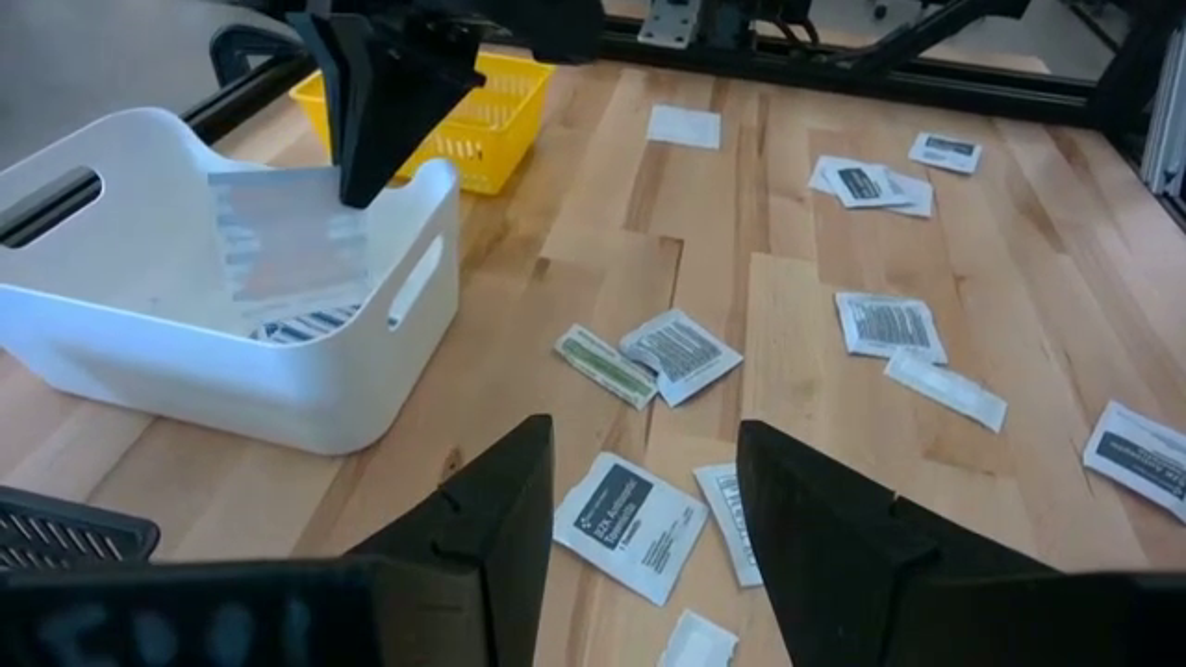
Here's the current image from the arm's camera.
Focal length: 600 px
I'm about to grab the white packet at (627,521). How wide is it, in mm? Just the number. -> 56
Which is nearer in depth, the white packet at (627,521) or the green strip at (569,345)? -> white packet
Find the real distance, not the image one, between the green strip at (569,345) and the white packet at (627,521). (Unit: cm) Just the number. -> 10.5
